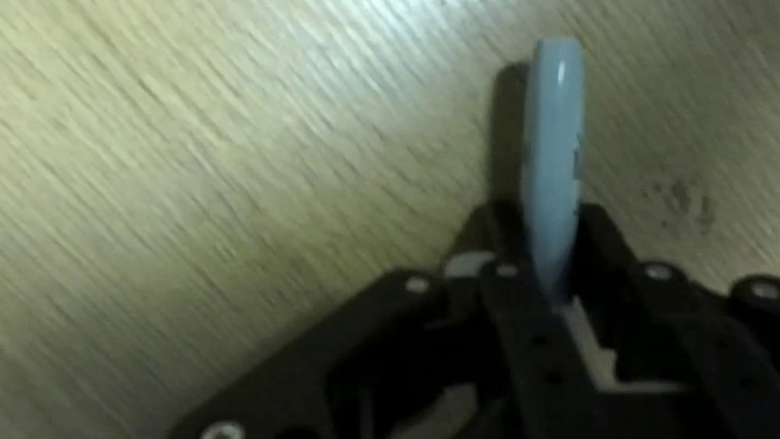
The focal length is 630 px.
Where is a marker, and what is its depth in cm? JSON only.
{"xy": [554, 125], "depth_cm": 15.1}
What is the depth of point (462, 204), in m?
0.175
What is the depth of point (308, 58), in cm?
16.4
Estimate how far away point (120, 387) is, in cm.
16.4
